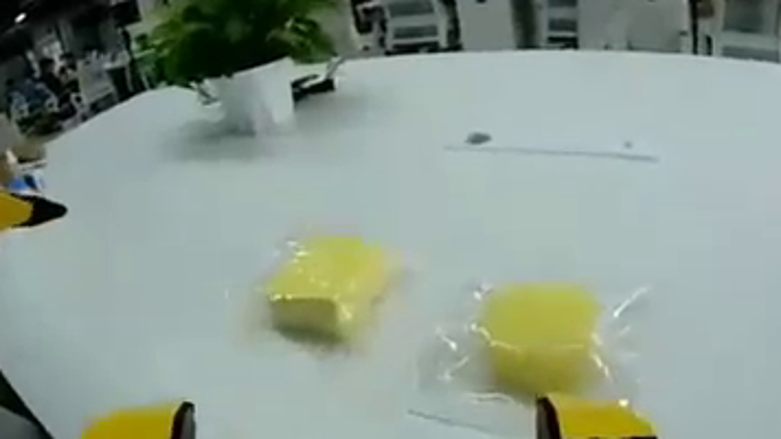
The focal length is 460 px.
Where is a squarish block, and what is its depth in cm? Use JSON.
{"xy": [327, 286], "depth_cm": 35.6}
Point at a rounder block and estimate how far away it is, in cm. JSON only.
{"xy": [540, 334], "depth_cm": 26.7}
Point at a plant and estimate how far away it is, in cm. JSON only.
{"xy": [242, 38], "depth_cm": 76.4}
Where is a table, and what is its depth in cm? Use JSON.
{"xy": [760, 255], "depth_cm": 30.6}
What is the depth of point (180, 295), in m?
0.455
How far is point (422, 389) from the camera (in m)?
0.298
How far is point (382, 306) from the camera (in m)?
0.385
